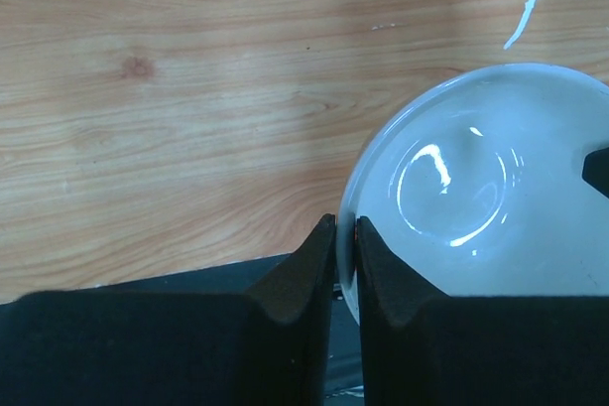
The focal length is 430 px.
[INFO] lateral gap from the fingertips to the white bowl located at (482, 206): Right: 6.1 centimetres.
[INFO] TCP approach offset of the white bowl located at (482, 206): 3.0 centimetres.
